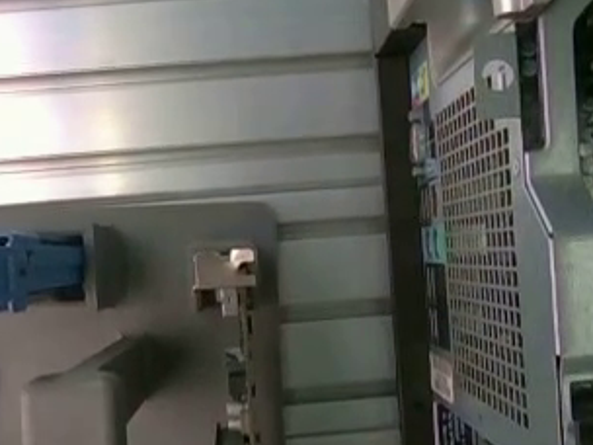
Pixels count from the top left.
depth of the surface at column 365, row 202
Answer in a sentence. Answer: I'd estimate 0.375 m.
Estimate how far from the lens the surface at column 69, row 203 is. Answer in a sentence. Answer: The surface at column 69, row 203 sits about 0.368 m away.
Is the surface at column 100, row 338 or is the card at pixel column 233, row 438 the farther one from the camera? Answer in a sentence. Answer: The surface at column 100, row 338 lies farther out.
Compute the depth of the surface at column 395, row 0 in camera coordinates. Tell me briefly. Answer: Depth: 0.313 m.
